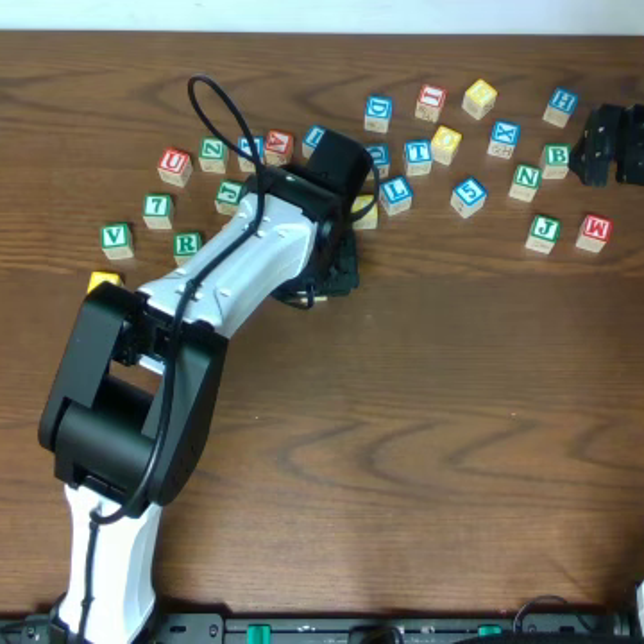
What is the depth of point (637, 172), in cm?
68.0
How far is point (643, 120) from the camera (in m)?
0.68
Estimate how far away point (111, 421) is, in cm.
51.2
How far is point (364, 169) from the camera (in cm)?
76.4
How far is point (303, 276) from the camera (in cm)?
79.8
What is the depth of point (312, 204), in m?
0.65
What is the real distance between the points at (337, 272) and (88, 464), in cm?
38.8
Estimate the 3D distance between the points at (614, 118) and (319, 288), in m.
0.32
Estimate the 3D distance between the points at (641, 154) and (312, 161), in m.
0.28
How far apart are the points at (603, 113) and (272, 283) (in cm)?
32.0
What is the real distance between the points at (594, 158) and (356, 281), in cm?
26.5
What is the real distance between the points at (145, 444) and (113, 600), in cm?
17.7
